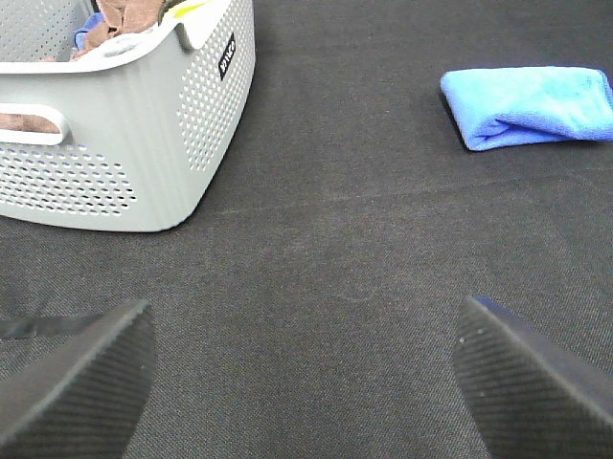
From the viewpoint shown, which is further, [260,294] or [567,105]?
[567,105]

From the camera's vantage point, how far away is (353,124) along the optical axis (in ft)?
1.809

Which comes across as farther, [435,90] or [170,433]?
[435,90]

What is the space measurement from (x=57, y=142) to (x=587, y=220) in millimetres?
472

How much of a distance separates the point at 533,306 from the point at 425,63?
0.361 m

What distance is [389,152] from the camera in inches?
20.51

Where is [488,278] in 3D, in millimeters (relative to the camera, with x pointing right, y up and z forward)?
(162, -62, 417)

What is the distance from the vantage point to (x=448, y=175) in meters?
0.499

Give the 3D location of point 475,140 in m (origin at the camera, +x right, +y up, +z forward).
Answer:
(0.184, 0.074, 0.512)

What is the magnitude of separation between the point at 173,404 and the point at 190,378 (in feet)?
0.070

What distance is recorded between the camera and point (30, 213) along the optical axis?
438 mm

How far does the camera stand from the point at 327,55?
644mm

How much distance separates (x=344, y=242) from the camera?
1.447ft

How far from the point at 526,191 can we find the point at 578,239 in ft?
0.222

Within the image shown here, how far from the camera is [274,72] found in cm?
61.9

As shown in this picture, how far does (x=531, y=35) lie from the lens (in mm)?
677

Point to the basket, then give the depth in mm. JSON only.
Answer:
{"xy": [124, 143], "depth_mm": 360}

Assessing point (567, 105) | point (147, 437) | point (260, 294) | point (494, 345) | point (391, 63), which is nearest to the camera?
point (494, 345)
